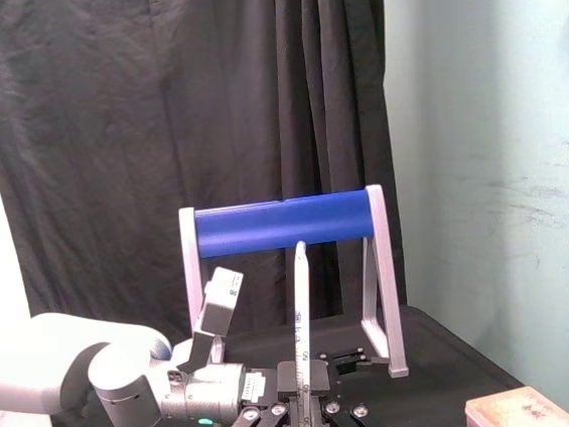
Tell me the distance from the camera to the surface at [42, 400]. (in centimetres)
37.5

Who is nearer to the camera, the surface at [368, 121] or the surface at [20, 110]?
surface at [368, 121]

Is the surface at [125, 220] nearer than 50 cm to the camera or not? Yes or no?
No.

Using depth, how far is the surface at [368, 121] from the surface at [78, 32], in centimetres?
96.7

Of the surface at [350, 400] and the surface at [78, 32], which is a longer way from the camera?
surface at [78, 32]

